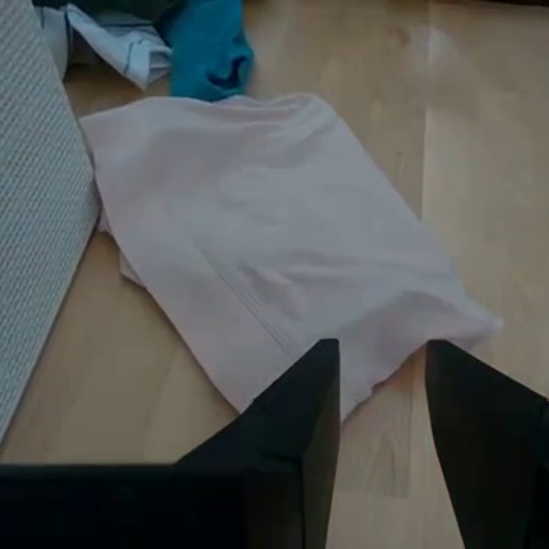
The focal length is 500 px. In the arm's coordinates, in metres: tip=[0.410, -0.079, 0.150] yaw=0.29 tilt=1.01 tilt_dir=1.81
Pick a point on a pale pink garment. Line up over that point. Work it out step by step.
Pale pink garment: pixel (284, 256)
Spot straight below the gripper: (343, 516)
Error right in the picture ≈ -0.034 m
Error up in the picture ≈ 0.129 m
Picture right, in the arm's axes = (cos(yaw), sin(yaw)) = (cos(0.29), sin(0.29)) = (0.958, 0.286)
Picture up, in the arm's axes = (-sin(yaw), cos(yaw)) = (-0.286, 0.958)
Move = error right × picture right + error up × picture up = -0.034 × (0.958, 0.286) + 0.129 × (-0.286, 0.958) = (-0.069, 0.114) m
New position = tip + move = (0.410, -0.079) + (-0.069, 0.114) = (0.341, 0.035) m
Length of the move = √((-0.069)² + 0.114²) = 0.133 m
Lined up before moving (within 0.02 m)? 0.133 ≥ 0.02, so no
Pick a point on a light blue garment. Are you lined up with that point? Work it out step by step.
Light blue garment: pixel (203, 35)
Spot straight below the gripper: (343, 516)
Error right in the picture ≈ -0.118 m
Error up in the picture ≈ 0.361 m
Picture right, in the arm's axes = (cos(yaw), sin(yaw)) = (cos(0.29), sin(0.29)) = (0.958, 0.286)
Picture up, in the arm's axes = (-sin(yaw), cos(yaw)) = (-0.286, 0.958)
Move = error right × picture right + error up × picture up = -0.118 × (0.958, 0.286) + 0.361 × (-0.286, 0.958) = (-0.216, 0.312) m
New position = tip + move = (0.410, -0.079) + (-0.216, 0.312) = (0.194, 0.233) m
Length of the move = √((-0.216)² + 0.312²) = 0.379 m
Lined up (within 0.02 m)? 0.379 ≥ 0.02, so no
